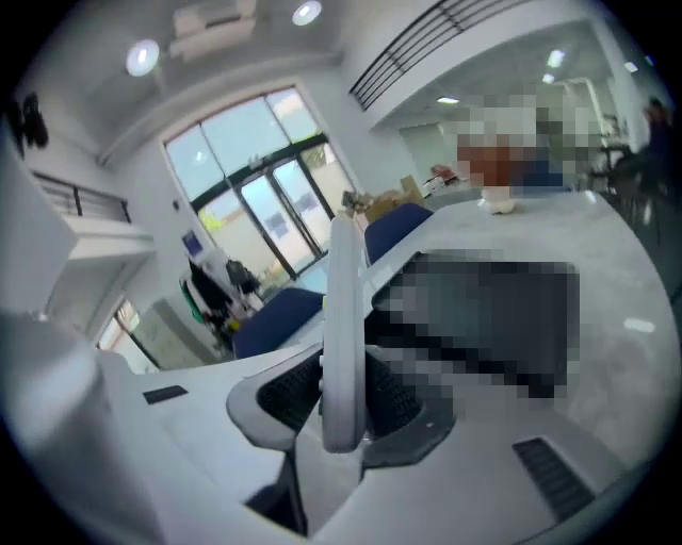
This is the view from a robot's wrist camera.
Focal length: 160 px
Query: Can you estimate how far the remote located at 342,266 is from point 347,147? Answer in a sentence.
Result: I get 443.4 cm.
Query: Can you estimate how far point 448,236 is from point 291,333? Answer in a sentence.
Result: I get 55.1 cm.
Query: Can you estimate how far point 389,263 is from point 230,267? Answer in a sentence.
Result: I get 332.9 cm.
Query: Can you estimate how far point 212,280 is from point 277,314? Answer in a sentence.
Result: I get 315.1 cm.
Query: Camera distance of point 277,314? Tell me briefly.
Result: About 49.2 cm.
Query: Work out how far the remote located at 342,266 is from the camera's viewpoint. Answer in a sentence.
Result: I'd say 9.8 cm.
